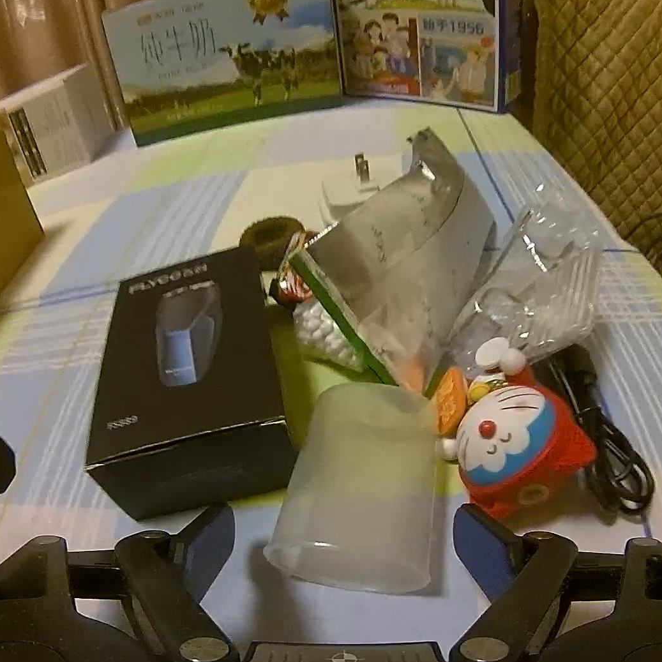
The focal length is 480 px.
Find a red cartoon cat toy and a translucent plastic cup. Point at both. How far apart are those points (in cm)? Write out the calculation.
Red cartoon cat toy: at (518, 448), depth ≈ 14.8 cm
Translucent plastic cup: at (364, 499), depth ≈ 14.8 cm
Gap in the image plane ≈ 5.2 cm
Depth gap = 14.8 − 14.8 = 0.0 cm
Total distance = √(gap in the image plane² + depth gap²) = √(5.2² + 0.0²) = 5.2 cm
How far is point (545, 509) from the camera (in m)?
0.175
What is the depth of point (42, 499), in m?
0.201
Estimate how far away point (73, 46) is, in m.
1.054
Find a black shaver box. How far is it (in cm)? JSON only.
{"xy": [192, 378], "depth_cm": 18.0}
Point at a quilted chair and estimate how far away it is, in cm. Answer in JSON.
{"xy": [632, 97], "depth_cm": 50.8}
